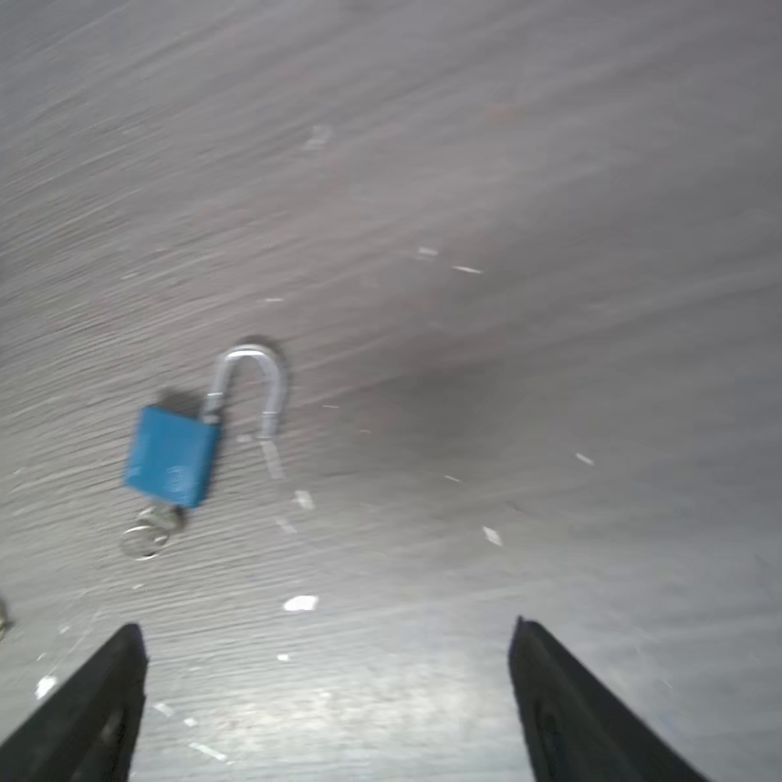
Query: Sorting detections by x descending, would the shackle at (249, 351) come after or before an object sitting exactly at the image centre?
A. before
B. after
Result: B. after
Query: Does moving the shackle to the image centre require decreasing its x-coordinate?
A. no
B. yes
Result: A. no
